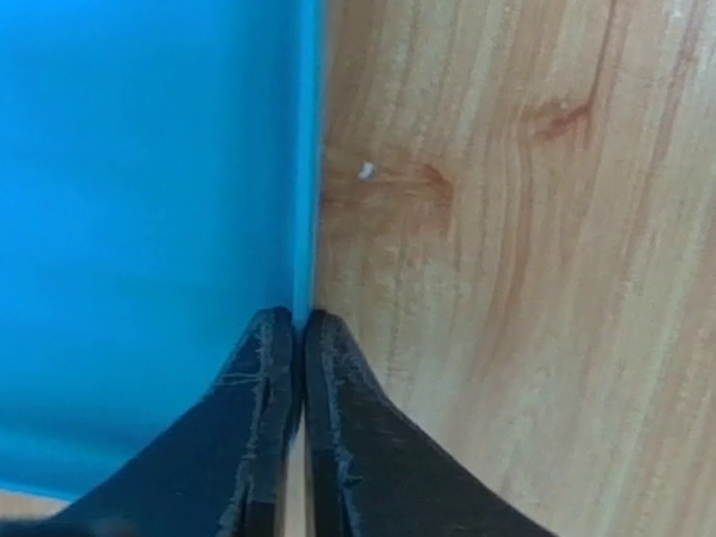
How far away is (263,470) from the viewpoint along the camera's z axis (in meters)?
0.090

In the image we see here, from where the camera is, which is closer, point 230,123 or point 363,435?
point 363,435

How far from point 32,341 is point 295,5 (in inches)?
2.72

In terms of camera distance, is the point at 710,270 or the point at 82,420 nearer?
the point at 710,270

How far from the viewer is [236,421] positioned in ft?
0.331

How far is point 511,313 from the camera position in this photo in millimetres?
146

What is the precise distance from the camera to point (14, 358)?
0.529 feet

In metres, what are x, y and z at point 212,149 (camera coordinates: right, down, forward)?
(-0.020, -0.017, 0.141)

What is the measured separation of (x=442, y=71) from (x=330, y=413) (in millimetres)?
51

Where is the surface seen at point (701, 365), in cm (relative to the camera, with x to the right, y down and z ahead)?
(4.7, 1.3, 14.5)

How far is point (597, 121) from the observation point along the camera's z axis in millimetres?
132

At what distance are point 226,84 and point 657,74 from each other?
0.056 metres

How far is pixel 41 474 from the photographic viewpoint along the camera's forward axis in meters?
0.167

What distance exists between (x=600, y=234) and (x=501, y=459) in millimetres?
40

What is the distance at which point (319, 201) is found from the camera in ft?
0.468

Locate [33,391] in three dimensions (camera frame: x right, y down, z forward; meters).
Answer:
(-0.053, 0.020, 0.164)

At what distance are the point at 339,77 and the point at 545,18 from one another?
0.027 m

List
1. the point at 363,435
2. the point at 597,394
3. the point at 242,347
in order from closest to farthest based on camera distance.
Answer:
the point at 363,435 < the point at 242,347 < the point at 597,394

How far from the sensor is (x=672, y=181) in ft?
0.439

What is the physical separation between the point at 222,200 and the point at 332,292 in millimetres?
21

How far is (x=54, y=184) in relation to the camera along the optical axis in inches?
5.78

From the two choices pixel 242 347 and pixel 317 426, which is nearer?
pixel 317 426

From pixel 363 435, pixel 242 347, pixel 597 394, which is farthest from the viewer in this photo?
pixel 597 394
